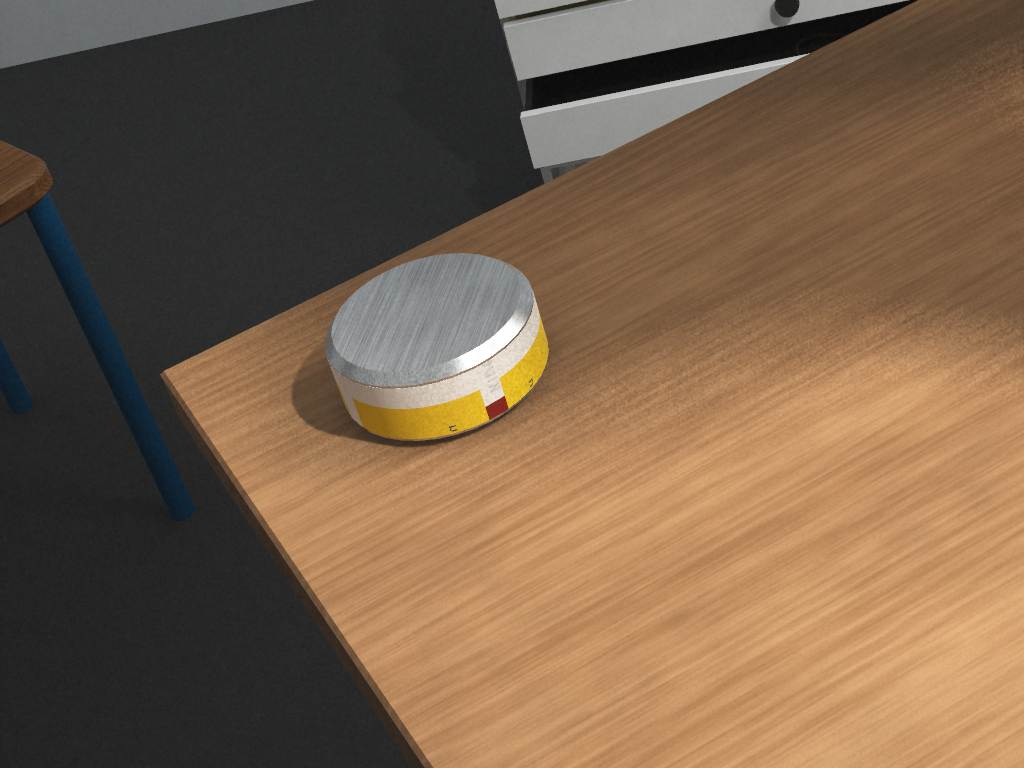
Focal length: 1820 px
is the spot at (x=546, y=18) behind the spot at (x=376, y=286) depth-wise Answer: Yep
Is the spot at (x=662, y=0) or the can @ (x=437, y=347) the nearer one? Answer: It's the can @ (x=437, y=347).
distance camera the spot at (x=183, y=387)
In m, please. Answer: Close to 0.78 m.
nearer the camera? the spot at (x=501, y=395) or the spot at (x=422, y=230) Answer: The spot at (x=501, y=395) sits closer.
